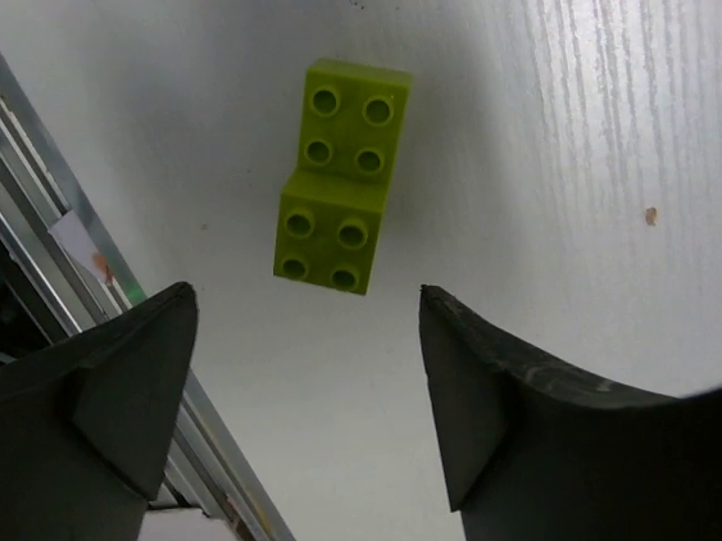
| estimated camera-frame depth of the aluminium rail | 214 mm |
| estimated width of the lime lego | 30 mm |
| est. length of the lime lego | 70 mm |
